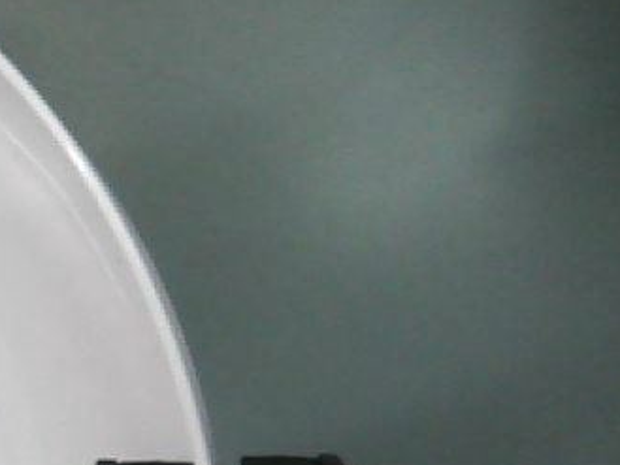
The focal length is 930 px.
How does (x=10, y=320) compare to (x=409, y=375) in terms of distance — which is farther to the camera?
(x=409, y=375)

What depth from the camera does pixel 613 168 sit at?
1475 millimetres

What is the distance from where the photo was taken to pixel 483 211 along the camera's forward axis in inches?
57.06

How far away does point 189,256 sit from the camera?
1451mm

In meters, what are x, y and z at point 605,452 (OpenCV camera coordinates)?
(0.370, 0.280, 1.211)

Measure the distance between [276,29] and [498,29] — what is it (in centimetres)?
39.0

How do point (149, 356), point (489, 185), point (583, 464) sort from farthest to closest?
point (489, 185)
point (583, 464)
point (149, 356)

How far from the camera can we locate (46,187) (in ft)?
0.439

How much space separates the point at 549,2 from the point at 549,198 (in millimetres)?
434

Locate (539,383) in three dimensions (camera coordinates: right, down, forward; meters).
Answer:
(0.305, 0.203, 1.276)

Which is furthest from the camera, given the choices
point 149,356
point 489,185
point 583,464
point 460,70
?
point 460,70

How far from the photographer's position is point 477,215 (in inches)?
56.90

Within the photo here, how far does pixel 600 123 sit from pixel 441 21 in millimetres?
346

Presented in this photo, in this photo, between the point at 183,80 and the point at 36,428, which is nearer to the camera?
the point at 36,428

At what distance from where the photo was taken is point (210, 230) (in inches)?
58.14

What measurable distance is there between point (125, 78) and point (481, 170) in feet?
2.171

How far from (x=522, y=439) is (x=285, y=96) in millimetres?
719

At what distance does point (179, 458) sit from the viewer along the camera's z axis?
4.93 inches

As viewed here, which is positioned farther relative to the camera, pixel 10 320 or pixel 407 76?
pixel 407 76

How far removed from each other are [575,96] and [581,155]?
12.3cm

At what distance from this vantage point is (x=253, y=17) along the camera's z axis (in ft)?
5.772

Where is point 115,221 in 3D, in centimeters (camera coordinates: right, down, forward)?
(-2.4, -0.1, 11.5)

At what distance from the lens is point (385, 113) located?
5.208 feet
